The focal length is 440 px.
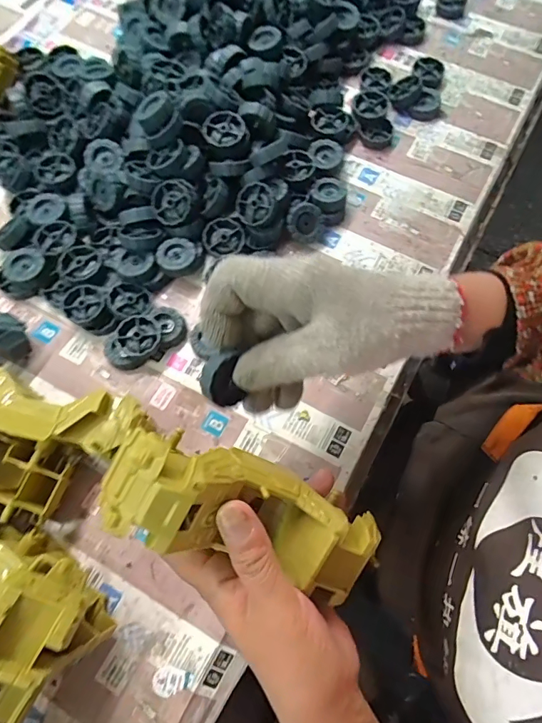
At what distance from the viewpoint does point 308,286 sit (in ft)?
0.85

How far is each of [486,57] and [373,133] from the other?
0.599 ft

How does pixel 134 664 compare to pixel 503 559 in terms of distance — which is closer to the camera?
pixel 503 559

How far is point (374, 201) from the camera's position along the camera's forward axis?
476mm

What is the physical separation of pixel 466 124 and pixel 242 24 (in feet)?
0.89

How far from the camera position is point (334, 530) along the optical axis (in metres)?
0.24

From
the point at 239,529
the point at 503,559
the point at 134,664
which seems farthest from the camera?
the point at 134,664

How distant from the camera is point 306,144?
46.0cm

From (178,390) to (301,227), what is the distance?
0.20m

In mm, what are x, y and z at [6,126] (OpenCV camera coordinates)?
(-288, -257, 517)

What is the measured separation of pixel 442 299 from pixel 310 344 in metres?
0.09

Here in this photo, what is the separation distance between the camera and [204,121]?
0.46 m

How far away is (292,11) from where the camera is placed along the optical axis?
0.52m

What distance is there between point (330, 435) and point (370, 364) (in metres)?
0.14

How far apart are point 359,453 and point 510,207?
1.11 m

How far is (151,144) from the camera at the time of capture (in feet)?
1.49

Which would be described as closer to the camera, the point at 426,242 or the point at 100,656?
the point at 100,656

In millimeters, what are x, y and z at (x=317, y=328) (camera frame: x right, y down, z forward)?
(29, -19, 261)

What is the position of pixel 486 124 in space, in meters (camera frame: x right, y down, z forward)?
(0.248, -0.272, 0.497)

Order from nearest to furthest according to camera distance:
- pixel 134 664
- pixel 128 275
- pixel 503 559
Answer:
pixel 503 559 < pixel 134 664 < pixel 128 275

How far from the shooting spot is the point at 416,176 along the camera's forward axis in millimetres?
487

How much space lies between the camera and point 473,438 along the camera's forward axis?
0.41 m

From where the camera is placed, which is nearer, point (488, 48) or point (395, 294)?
point (395, 294)
